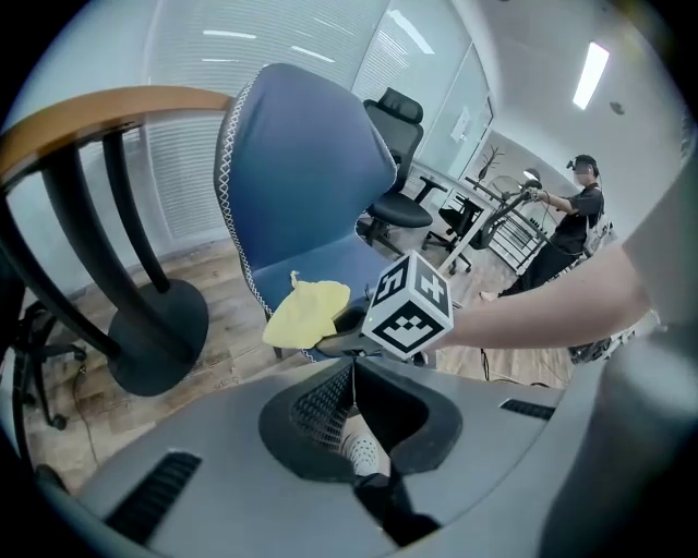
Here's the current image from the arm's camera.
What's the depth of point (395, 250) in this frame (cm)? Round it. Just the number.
124
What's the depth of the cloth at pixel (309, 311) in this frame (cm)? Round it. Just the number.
27
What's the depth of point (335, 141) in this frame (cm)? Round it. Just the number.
28
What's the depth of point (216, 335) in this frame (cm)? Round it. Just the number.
55
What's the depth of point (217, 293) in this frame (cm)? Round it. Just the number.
67
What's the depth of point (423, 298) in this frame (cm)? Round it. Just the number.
13
